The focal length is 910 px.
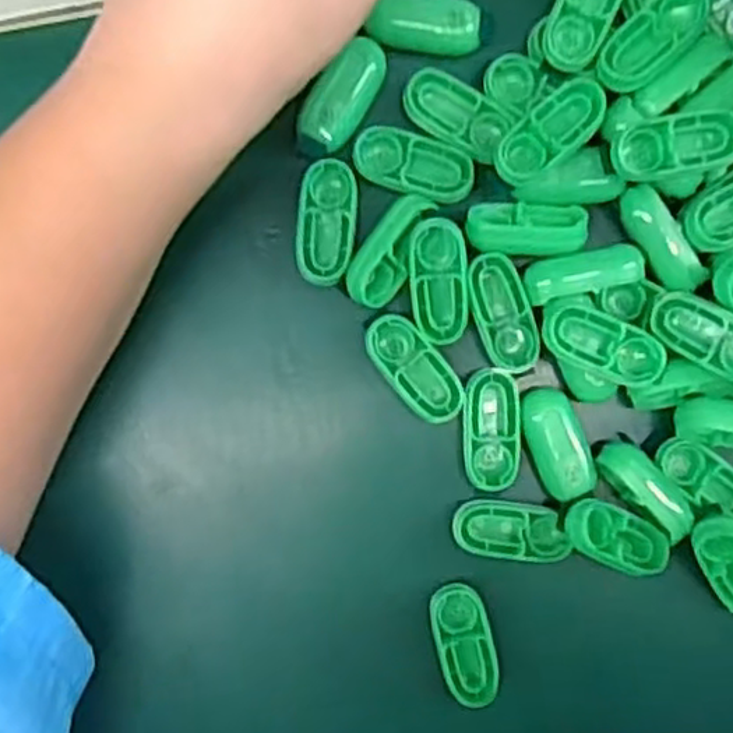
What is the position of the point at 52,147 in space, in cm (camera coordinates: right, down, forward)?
(-6.5, -4.5, 19.2)

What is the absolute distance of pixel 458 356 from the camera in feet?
0.858

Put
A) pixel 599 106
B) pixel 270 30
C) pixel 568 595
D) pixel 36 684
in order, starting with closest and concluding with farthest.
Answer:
pixel 270 30 < pixel 36 684 < pixel 599 106 < pixel 568 595

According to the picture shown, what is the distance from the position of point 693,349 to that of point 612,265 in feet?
0.107

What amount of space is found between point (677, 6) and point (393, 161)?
0.287ft

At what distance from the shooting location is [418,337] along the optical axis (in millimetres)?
256

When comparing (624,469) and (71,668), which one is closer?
(71,668)

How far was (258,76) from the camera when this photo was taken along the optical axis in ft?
0.636

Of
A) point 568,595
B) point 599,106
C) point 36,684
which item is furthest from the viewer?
point 568,595

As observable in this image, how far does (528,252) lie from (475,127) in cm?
3.8

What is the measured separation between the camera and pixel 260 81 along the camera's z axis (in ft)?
0.640

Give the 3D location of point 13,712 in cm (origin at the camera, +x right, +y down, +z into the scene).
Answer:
(-8.1, 7.9, 20.9)

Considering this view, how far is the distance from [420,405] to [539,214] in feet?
0.209

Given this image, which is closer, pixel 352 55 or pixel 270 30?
pixel 270 30

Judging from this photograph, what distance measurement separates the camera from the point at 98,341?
218 mm

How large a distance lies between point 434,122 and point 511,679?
0.544 feet

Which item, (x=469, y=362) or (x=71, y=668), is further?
(x=469, y=362)

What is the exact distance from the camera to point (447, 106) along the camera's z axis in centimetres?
25.6

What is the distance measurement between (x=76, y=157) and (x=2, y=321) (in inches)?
1.48

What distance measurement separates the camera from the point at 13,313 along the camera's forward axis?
194 millimetres

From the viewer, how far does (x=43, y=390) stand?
206 mm

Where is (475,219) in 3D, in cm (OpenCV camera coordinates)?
(3.0, -4.1, 25.4)

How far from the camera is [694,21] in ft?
0.819
